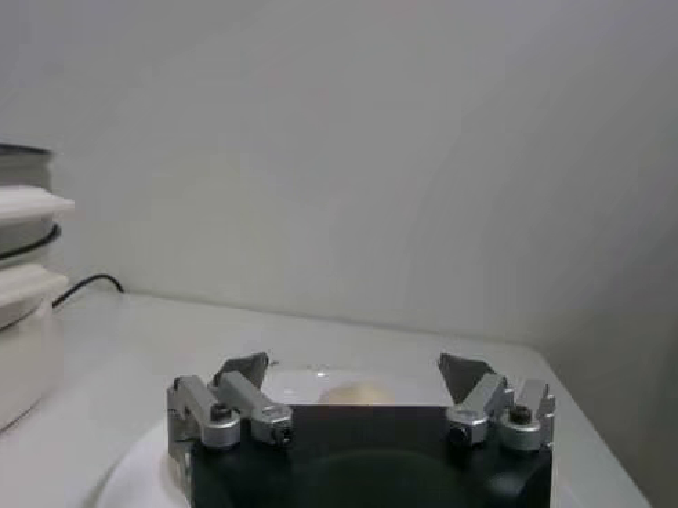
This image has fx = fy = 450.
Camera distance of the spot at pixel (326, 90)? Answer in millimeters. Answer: 590 mm
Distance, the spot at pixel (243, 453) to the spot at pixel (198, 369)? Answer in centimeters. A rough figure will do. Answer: 38 cm
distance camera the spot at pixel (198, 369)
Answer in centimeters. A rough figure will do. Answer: 50 cm
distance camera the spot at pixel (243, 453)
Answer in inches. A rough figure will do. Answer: 5 in
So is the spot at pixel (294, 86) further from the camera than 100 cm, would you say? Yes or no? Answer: no
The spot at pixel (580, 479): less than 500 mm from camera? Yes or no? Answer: yes
